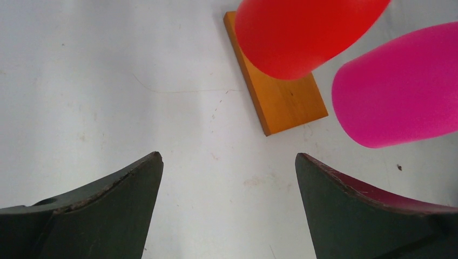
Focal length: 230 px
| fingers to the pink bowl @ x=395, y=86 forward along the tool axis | 40 millimeters. |
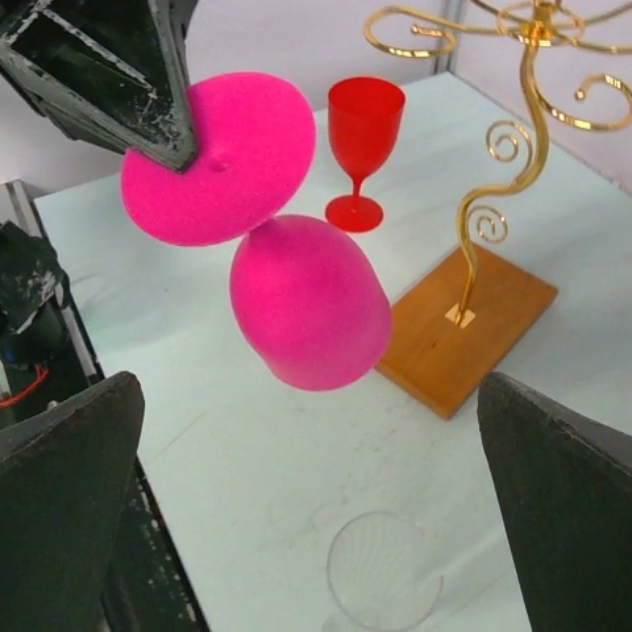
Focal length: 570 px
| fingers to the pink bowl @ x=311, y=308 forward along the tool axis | 93 millimeters. |
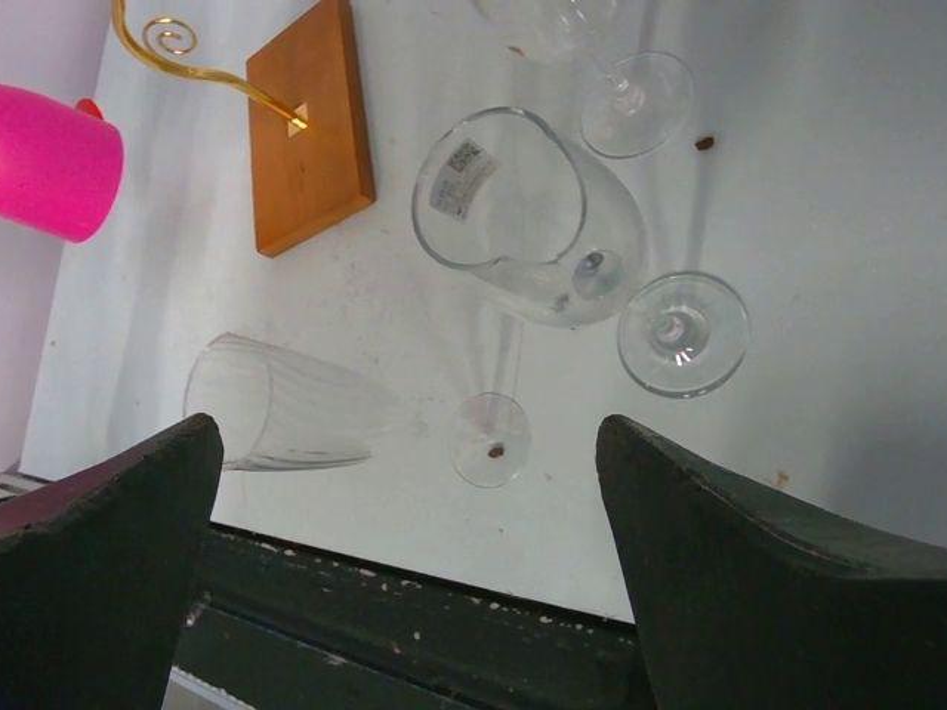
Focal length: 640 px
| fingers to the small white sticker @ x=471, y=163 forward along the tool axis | 89 millimeters. |
